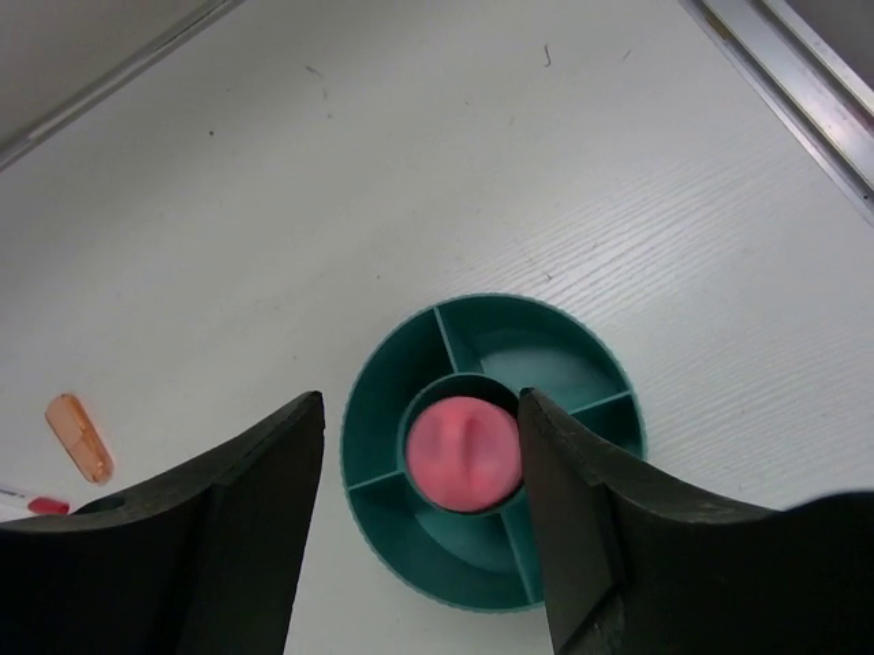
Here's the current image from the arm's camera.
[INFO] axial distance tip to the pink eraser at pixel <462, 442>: 13 millimeters
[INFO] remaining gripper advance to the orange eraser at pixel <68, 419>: 146 millimeters
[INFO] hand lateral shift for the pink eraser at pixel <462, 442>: right by 13 millimeters
